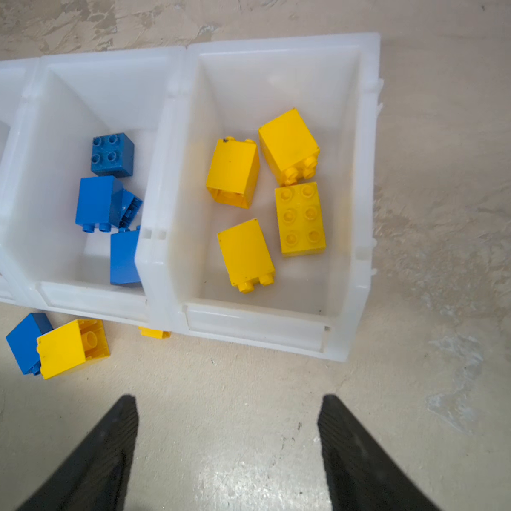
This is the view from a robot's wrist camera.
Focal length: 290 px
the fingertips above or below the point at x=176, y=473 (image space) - above
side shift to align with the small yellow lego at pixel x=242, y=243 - right 1.3 cm
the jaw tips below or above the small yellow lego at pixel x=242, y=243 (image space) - below
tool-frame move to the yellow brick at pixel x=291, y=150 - right 4.9 cm; up 5.4 cm; forward 15.8 cm
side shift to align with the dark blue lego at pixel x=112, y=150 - left 10.2 cm
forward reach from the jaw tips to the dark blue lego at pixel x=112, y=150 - 21.0 cm
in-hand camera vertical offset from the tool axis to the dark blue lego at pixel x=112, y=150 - up 4.7 cm
